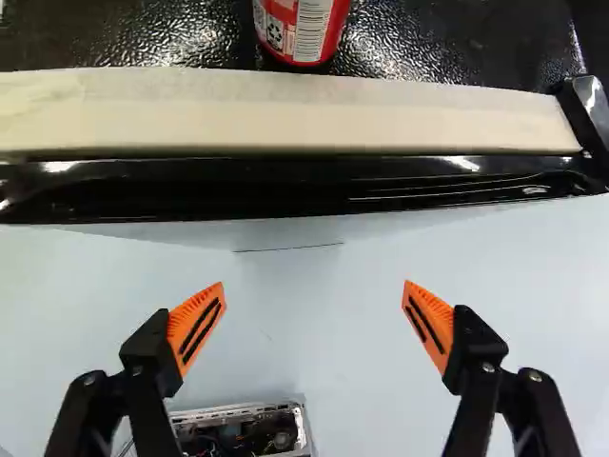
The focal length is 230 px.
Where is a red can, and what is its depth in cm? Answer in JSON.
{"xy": [302, 29], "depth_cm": 12.6}
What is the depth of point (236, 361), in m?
0.867
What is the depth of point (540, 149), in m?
0.181
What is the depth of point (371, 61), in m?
0.161
